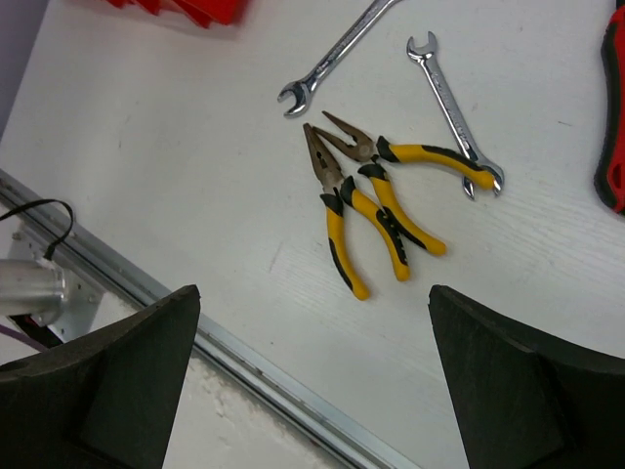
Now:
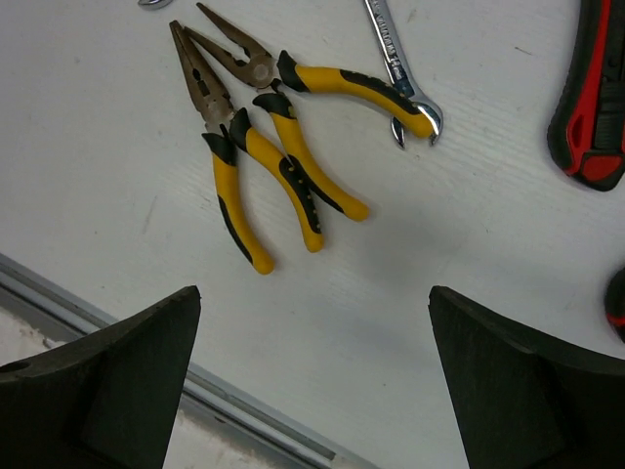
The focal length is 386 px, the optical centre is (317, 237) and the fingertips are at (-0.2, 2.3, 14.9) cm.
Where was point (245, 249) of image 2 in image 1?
[347, 278]
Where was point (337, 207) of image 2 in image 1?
[421, 244]
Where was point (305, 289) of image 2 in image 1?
[395, 315]
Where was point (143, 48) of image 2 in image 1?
[283, 141]
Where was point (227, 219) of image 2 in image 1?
[334, 256]
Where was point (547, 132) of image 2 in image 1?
[593, 180]
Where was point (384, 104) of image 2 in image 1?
[455, 166]
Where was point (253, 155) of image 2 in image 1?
[356, 209]
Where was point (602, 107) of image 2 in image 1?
out of view
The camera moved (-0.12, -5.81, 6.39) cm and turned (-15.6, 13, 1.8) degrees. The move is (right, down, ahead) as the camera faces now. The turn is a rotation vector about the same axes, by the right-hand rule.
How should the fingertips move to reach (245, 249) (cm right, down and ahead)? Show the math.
Same point in image 1: (347, 278)
Lens distortion: small
Corrected for the turn = (347, 278) rotated by (15.6, -13, -1.8) degrees = (258, 172)
Disparity in y = 172 - 249 = -77 px
Pixels from centre = 172 - 237 = -65 px
Depth = (focal length * move down - pixels from centre * move ahead) / disparity = (386 * (-5.81) - (-65) * 6.39) / (-77) = (-2242.66 - (-415.35)) / (-77) = -1827.31 / (-77) = 23.7 cm
Right of the camera = (x - centre x) * depth / focal length = (245 - 317) * 23.7 / 386 = -4.4 cm
Down from the camera = (y - centre y) * depth / focal length = (249 - 237) * 23.7 / 386 = 0.7 cm
From the fingertips = (right, down, depth) - fingertips = (-4.4, 0.7, 23.7) - (-0.2, 2.3, 14.9) = (-4.2, -1.6, 8.8) cm
Between the fingers? no
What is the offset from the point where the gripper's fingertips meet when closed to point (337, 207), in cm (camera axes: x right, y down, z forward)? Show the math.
Same point in image 1: (421, 244)
Lens distortion: small
Corrected for the turn = (421, 244) rotated by (15.6, -13, -1.8) degrees = (331, 136)
Disparity in y = 136 - 207 = -71 px
Pixels from centre = 136 - 237 = -101 px
Depth = (focal length * move down - pixels from centre * move ahead) / disparity = (386 * (-5.81) - (-101) * 6.39) / (-71) = (-2242.66 - (-645.39)) / (-71) = -1597.27 / (-71) = 22.5 cm
Right of the camera = (x - centre x) * depth / focal length = (337 - 317) * 22.5 / 386 = 1.2 cm
Down from the camera = (y - centre y) * depth / focal length = (207 - 237) * 22.5 / 386 = -1.7 cm
From the fingertips = (right, down, depth) - fingertips = (1.2, -1.7, 22.5) - (-0.2, 2.3, 14.9) = (1.4, -4.0, 7.6) cm
Between the fingers? no
